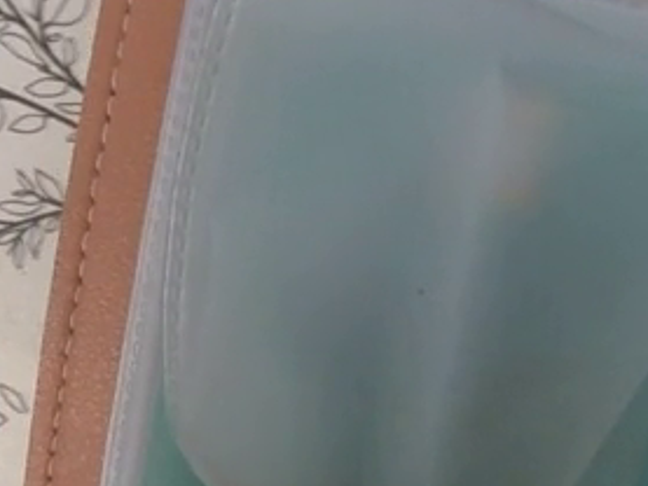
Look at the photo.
Less than 7 cm from the camera: is that where the spot at (5,117) is? Answer yes or no. no
Need depth of the spot at (410,24) from the camera. Give it in centimeters. From the lens, the spot at (410,24) is about 8.9 cm away.
What depth would a depth sensor at the camera report for the spot at (581,216)? Give it in centimeters. The z-distance from the camera to the spot at (581,216) is 9.2 cm.
Distance of the spot at (408,314) from the lens? Give it in centimeters. In this image, the depth of the spot at (408,314) is roughly 9.3 cm.
How far away does the spot at (391,150) sit from the point where this was shot? Give it in centimeters. Looking through the camera, the spot at (391,150) is about 9.1 cm away.
Depth of the spot at (288,456) from the viewer? Give it in centimeters. From the lens, the spot at (288,456) is about 9.4 cm away.
Looking at this photo, what's the depth of the spot at (646,304)? Give it in centimeters. In camera coordinates, the spot at (646,304) has a depth of 9.4 cm.
